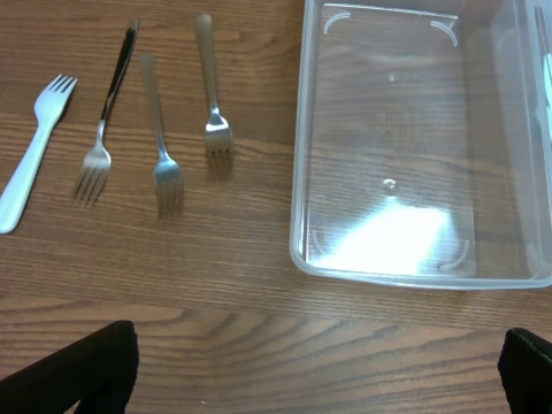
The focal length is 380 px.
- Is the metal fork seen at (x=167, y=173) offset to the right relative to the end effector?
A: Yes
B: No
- B: No
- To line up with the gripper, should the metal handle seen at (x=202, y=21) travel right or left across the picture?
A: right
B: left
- A: right
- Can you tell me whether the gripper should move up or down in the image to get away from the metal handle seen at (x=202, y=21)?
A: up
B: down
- B: down
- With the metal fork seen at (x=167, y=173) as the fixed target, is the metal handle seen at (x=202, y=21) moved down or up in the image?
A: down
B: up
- A: down
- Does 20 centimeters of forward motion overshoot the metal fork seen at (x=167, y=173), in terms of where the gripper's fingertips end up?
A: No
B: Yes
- A: No
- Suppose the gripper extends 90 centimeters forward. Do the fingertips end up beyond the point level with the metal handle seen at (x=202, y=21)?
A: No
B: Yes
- B: Yes
